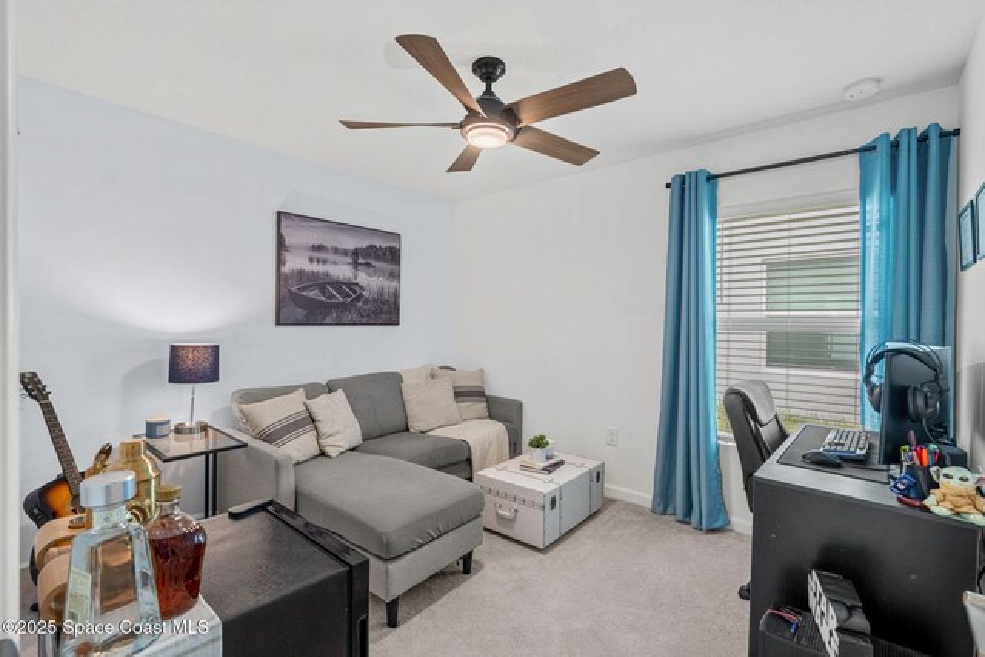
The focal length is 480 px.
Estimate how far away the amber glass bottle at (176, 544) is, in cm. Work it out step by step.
Edge pixels: (168, 485), (189, 610)
Actual size ≈ 18.6 cm
Apparent size = √((189 − 168)² + (610 − 485)²) = 127 px
Distance from the camera = focal length × actual size ÷ apparent size = 480 × 18.6 ÷ 127 = 70.3 cm
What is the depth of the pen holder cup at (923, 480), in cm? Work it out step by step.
Edge pixels: (912, 464), (926, 498)
Actual size ≈ 10.3 cm
Apparent size = √((926 − 912)² + (498 − 464)²) = 37 px
Distance from the camera = focal length × actual size ÷ apparent size = 480 × 10.3 ÷ 37 = 133.6 cm
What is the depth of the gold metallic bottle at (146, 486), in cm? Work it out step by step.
Edge pixels: (119, 443), (155, 512)
Actual size ≈ 12.0 cm
Apparent size = √((155 − 119)² + (512 − 443)²) = 78 px
Distance from the camera = focal length × actual size ÷ apparent size = 480 × 12.0 ÷ 78 = 73.8 cm
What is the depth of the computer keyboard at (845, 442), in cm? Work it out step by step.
Edge pixels: (821, 446), (869, 450)
Actual size ≈ 18.8 cm
Apparent size = √((869 − 821)² + (450 − 446)²) = 48 px
Distance from the camera = focal length × actual size ÷ apparent size = 480 × 18.8 ÷ 48 = 188.0 cm
